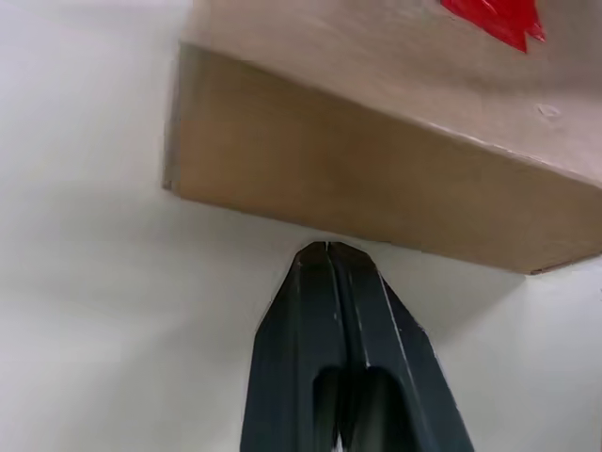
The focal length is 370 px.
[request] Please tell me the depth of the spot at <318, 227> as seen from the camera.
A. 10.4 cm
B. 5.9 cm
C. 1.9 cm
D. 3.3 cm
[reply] A
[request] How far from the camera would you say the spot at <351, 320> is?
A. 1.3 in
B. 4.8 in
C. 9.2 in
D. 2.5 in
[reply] D
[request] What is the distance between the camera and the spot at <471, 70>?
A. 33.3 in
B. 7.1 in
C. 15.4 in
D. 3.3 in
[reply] D
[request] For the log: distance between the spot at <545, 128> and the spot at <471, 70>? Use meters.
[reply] 0.022 m
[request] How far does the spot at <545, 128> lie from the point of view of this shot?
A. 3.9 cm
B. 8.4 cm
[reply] B
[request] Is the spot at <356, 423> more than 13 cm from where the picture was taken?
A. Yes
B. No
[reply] B
